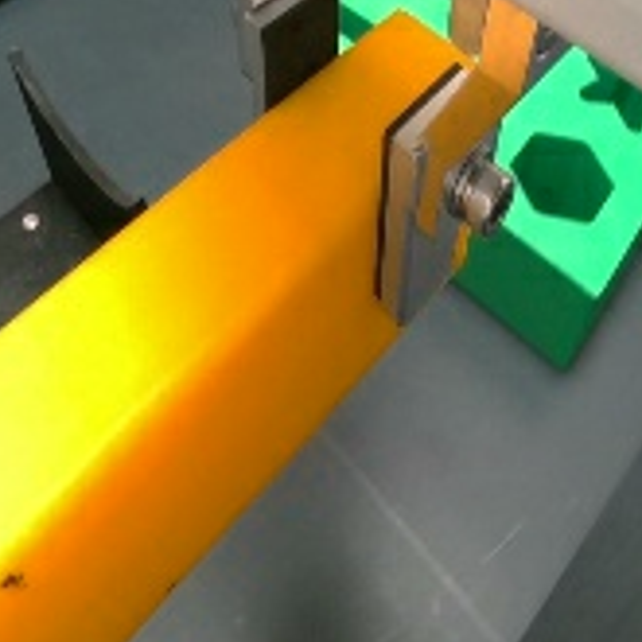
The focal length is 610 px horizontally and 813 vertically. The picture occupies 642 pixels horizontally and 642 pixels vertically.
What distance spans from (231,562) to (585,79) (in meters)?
0.284

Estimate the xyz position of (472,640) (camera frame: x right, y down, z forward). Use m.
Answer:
(0.066, 0.105, 0.261)

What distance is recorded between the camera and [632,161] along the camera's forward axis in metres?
0.325

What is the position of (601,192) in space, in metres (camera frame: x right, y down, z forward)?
(0.152, -0.052, 0.328)

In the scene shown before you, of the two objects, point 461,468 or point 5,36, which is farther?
point 5,36

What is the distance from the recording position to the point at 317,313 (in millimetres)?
139

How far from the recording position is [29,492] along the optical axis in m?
0.103

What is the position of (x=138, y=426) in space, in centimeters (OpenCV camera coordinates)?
(-3.4, 1.5, 11.1)

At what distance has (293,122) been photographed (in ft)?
0.481

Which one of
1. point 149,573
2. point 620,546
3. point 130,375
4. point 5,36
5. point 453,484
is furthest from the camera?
point 5,36

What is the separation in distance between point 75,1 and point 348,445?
35.6 cm

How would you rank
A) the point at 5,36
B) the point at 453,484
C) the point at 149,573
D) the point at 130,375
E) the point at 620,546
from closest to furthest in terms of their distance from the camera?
1. the point at 130,375
2. the point at 149,573
3. the point at 620,546
4. the point at 453,484
5. the point at 5,36

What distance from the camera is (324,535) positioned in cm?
28.3

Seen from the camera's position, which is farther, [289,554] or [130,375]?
[289,554]

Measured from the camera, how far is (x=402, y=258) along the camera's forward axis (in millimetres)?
143

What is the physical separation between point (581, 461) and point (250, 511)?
6.49 inches

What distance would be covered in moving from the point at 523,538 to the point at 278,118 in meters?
0.205

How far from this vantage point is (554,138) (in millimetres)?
336

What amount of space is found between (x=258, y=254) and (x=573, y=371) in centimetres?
24.7

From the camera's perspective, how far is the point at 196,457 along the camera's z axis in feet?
0.420

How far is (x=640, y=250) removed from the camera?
362mm

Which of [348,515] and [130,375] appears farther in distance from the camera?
[348,515]

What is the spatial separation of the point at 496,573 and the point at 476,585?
0.034 feet
